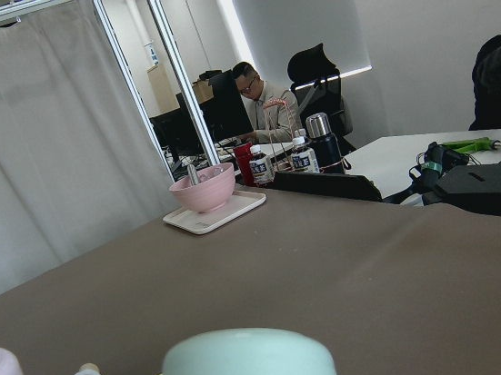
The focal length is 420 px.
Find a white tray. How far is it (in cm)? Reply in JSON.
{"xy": [241, 202], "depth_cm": 115.0}
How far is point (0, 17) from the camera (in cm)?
165.7
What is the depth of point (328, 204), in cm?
90.0
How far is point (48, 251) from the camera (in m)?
1.782
